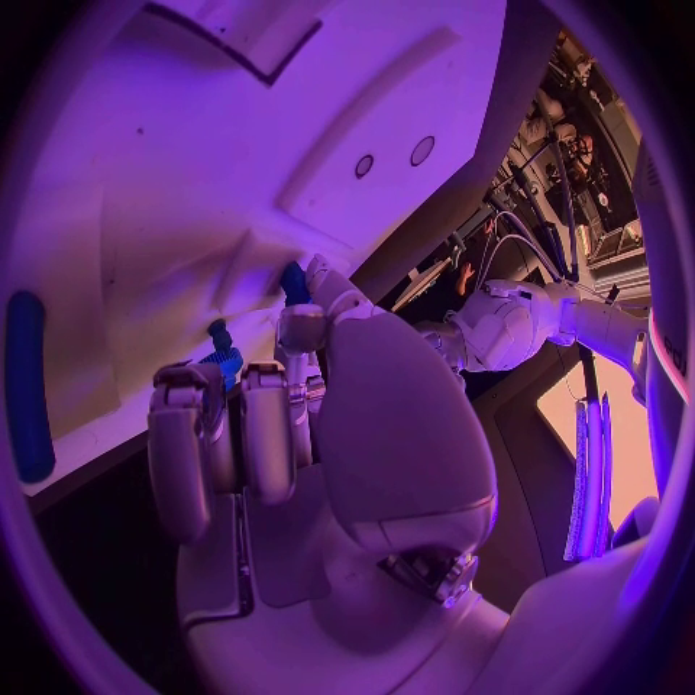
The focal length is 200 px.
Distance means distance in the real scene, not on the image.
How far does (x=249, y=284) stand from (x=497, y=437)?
98.84 inches

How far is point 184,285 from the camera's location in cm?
7.4

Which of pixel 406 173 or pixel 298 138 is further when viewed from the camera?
pixel 406 173

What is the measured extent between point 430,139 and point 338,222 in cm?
7.6

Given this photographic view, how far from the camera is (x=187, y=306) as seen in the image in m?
0.085

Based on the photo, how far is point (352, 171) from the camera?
0.273 ft

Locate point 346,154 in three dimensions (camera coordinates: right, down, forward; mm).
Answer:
(2, -70, 72)

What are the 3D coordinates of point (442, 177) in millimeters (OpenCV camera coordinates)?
(97, -132, 148)

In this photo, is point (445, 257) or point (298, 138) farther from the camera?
point (445, 257)

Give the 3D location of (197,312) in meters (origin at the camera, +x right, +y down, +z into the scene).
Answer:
(-0.084, -0.017, 0.095)

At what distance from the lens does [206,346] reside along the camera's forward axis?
130 millimetres

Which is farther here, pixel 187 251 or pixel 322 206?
pixel 322 206

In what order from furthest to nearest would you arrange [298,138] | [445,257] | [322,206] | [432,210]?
[445,257], [432,210], [322,206], [298,138]

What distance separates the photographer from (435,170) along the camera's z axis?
0.419 feet

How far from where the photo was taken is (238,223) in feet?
0.241

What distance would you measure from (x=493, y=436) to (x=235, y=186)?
101.53 inches

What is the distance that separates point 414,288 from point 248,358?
1519 mm

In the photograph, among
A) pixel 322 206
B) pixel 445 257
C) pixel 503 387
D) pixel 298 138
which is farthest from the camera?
pixel 503 387

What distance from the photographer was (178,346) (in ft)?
0.337

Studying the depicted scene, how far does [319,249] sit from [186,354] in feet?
0.375

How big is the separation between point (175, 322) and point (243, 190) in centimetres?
7.0

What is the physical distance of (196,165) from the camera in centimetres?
4.2

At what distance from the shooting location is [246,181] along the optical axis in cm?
6.1
